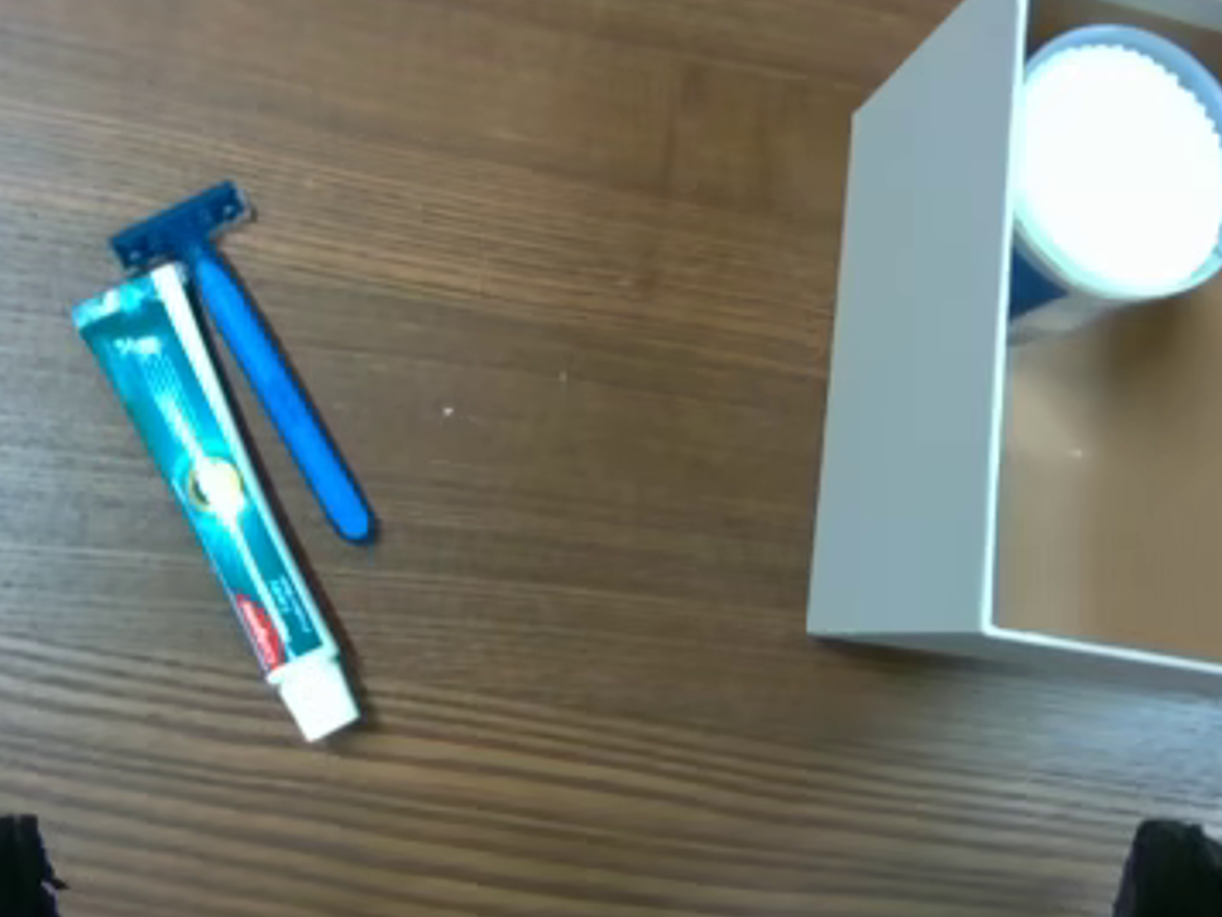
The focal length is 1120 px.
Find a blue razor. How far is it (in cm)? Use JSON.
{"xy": [169, 238], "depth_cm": 32.9}
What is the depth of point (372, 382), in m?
0.34
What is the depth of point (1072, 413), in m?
0.39
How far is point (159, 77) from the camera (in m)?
0.34
